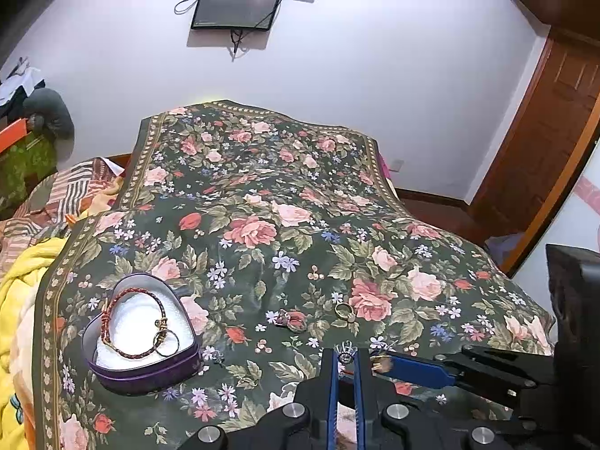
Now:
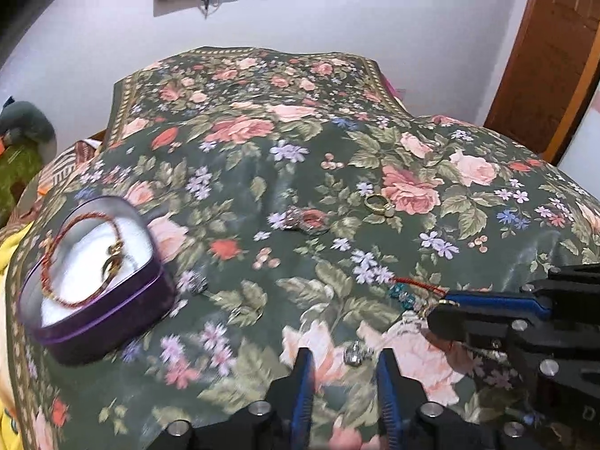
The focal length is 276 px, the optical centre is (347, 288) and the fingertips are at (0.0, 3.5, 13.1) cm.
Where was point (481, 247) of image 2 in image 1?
[412, 352]
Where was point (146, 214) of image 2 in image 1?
[176, 291]
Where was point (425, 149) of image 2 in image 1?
[391, 262]
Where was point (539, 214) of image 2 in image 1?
[463, 330]
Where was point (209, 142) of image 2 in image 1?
[227, 239]
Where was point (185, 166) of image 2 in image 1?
[207, 256]
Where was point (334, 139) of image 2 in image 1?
[320, 252]
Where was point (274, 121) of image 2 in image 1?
[277, 226]
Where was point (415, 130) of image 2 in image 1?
[387, 242]
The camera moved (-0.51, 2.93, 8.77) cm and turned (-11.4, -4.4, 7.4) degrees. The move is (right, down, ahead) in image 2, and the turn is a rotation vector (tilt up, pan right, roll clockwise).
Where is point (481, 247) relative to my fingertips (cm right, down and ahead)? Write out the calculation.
Same point in image 1: (412, 352)
Lens distortion: too large to triangulate
Depth by eye: about 17.7 cm
Right of the camera: about 9.5 cm
Down from the camera: about -2.9 cm
From the fingertips = (right, down, depth) - fingertips = (9.5, -2.9, 17.7) - (0.0, 3.5, 13.1) = (9.5, -6.4, 4.6) cm
Would closing now pinch that exact spot? no
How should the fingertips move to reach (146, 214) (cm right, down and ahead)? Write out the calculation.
Same point in image 1: (176, 291)
Lens distortion: too large to triangulate
Depth by eye: about 15.7 cm
Right of the camera: about -14.7 cm
Down from the camera: about -5.4 cm
From the fingertips = (right, down, depth) - fingertips = (-14.7, -5.4, 15.7) - (0.0, 3.5, 13.1) = (-14.7, -8.9, 2.6) cm
Would closing now pinch that exact spot? no
